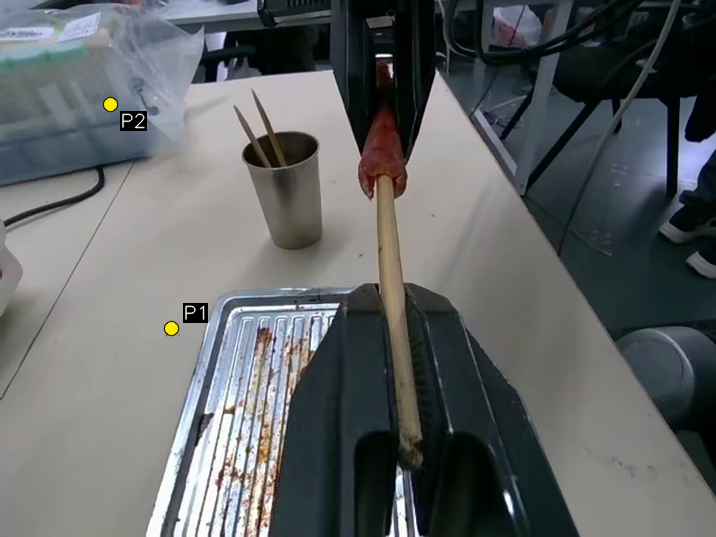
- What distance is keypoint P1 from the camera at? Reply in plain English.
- 32.9 cm from the camera.
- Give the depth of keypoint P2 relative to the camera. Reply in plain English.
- 47.8 cm or so.
